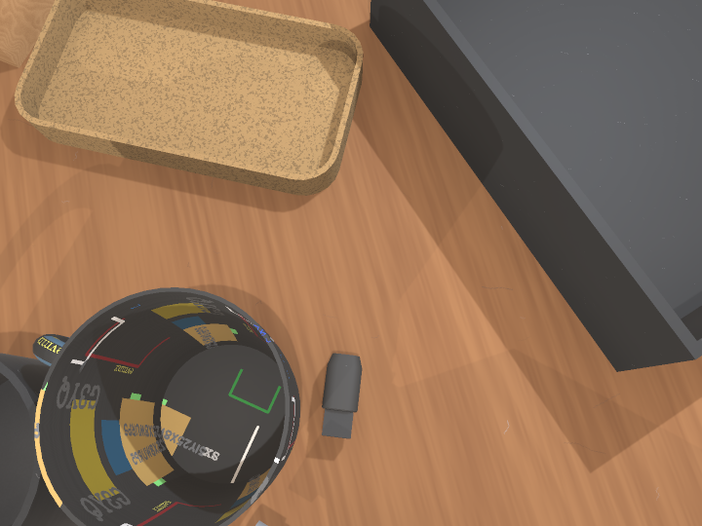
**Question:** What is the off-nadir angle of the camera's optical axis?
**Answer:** roughly 15 deg

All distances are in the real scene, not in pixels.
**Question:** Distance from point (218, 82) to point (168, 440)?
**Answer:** roughly 21.1 cm

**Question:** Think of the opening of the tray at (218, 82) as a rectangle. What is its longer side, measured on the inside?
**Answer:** roughly 18.4 cm

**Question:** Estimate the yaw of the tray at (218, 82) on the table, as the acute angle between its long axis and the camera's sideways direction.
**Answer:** roughly 13 deg

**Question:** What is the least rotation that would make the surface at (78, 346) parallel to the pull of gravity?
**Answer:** roughly 0 deg

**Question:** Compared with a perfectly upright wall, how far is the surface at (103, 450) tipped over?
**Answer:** roughly 3 deg

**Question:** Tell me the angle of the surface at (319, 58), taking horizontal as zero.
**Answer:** roughly 0 deg

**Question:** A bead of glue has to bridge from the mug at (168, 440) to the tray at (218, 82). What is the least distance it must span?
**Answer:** roughly 8.8 cm

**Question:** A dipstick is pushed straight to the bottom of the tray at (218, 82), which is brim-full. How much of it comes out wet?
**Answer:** roughly 1.9 cm

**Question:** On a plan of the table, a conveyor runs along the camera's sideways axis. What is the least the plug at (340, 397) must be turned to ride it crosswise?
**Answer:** roughly 7 deg

